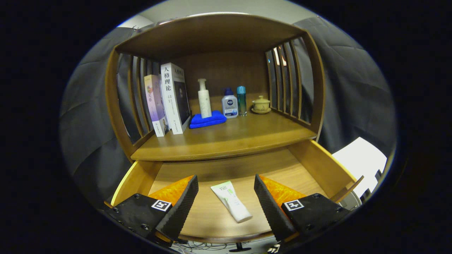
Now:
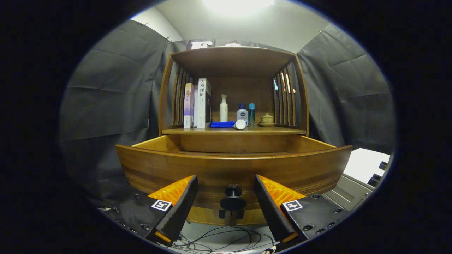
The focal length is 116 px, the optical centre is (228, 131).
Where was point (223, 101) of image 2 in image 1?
[202, 88]
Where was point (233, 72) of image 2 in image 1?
[212, 47]
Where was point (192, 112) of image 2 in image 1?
[163, 113]
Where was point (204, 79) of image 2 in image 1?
[168, 66]
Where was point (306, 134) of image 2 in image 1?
[316, 139]
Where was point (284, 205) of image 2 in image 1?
on the gripper
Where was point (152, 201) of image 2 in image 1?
on the gripper
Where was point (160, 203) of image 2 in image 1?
on the gripper
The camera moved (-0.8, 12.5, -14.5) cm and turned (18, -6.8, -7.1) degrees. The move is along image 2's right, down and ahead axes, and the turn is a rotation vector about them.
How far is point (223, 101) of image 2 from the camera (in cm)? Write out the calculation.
In image 1: (202, 88)
Lens distortion: too large to triangulate
Depth by eye ≈ 61.2 cm
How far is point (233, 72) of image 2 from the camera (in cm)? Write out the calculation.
In image 1: (212, 47)
Lens distortion: too large to triangulate
Depth by eye ≈ 61.1 cm
